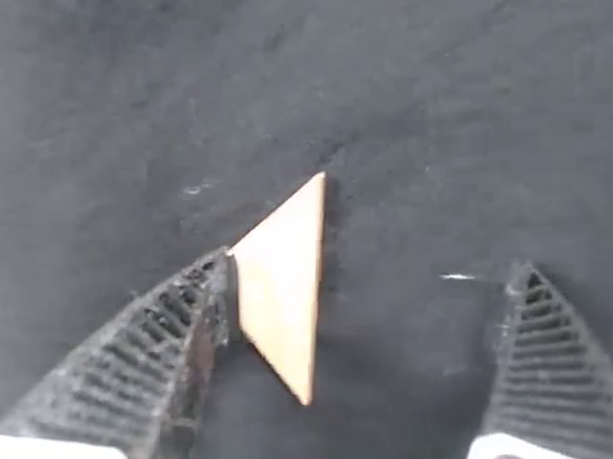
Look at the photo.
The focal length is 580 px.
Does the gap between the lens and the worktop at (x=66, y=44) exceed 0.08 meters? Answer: yes
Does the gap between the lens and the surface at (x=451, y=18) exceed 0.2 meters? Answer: no
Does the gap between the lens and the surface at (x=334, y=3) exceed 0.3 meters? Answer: no
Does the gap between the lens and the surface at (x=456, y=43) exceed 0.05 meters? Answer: yes
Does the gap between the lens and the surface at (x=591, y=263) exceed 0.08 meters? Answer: yes
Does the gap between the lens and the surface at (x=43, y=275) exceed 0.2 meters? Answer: no
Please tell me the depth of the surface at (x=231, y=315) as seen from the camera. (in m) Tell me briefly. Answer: Close to 0.124 meters.
